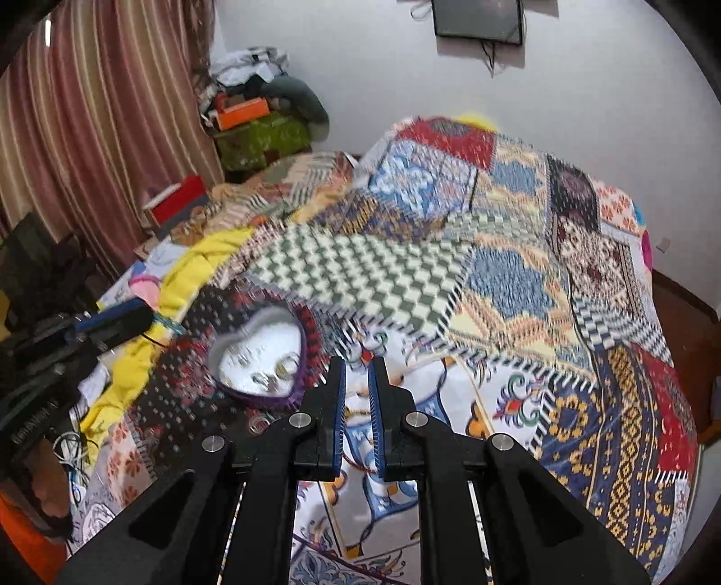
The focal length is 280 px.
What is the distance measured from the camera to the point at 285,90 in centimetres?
116.5

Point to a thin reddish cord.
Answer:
(358, 466)

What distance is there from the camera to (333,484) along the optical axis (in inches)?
7.13

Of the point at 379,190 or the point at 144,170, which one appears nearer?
the point at 379,190

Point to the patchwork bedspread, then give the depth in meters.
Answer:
(563, 315), 0.262 meters

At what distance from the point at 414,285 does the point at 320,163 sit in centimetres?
87.0

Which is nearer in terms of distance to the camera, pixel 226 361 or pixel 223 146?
pixel 226 361

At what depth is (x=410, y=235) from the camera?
1.445 ft

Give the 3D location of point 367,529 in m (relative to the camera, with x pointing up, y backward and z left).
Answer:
(-0.171, -0.152, -0.012)

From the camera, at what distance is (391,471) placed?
0.065m

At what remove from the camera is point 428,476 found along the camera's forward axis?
0.181ft

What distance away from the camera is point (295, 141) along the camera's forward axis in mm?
1466

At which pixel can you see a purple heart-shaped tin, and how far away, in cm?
(260, 367), 23.8 cm

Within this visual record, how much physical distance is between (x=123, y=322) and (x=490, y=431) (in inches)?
10.41

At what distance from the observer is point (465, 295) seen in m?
0.268

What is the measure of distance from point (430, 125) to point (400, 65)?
820mm

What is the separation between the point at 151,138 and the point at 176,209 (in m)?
0.766

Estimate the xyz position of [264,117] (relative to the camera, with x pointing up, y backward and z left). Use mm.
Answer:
(964, -1213, 466)

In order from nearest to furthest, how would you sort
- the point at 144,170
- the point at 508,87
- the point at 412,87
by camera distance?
the point at 508,87, the point at 412,87, the point at 144,170

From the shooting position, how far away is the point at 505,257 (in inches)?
12.70
